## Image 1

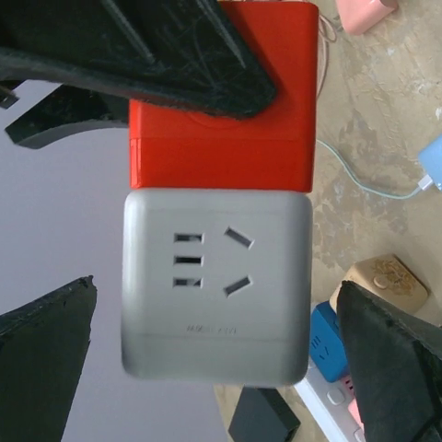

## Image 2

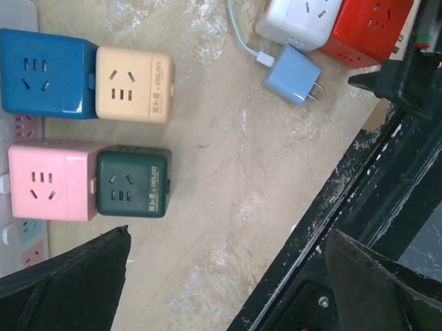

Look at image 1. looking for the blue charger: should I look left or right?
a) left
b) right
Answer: b)
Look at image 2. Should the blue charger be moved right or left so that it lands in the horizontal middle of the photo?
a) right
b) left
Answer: a)
